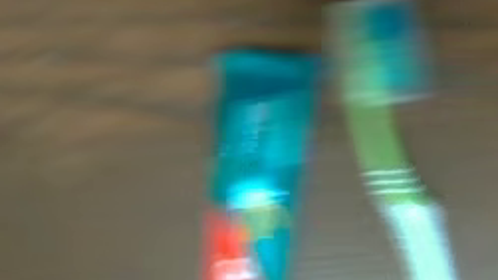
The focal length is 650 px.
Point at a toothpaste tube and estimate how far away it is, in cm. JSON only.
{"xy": [266, 78], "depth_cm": 23.3}
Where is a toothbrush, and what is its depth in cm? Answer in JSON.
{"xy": [375, 32], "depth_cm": 22.6}
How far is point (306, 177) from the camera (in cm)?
23.0
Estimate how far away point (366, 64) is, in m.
0.228
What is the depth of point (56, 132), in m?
0.239
